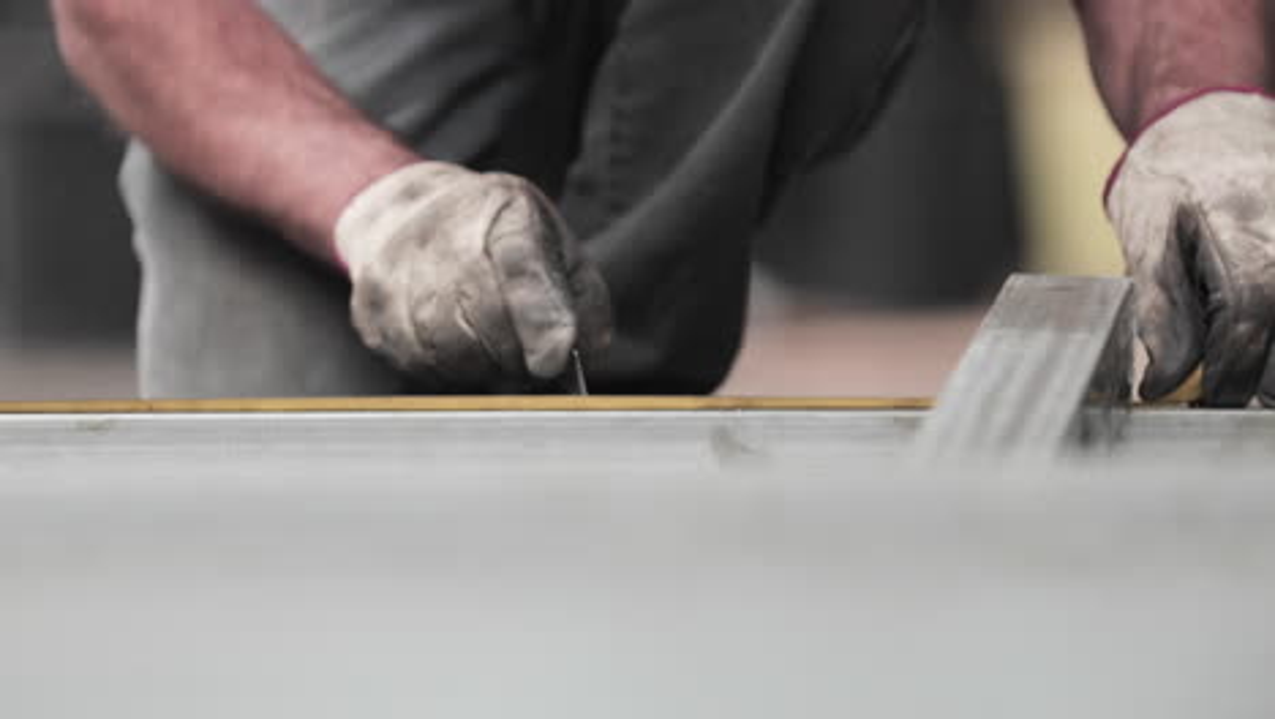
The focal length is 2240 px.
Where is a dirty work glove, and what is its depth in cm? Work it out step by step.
Location: (469, 279)
Opposite edges: (341, 216), (600, 347)
Apparent span = √((600 − 341)² + (347 − 216)²) = 290 px
Physical span ≈ 13.8 cm
Depth = focal length × physical span ÷ apparent span = 2240 × 13.8 ÷ 290 = 106.6 cm
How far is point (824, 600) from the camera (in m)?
0.56
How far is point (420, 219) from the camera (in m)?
1.07
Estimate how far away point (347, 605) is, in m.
0.56
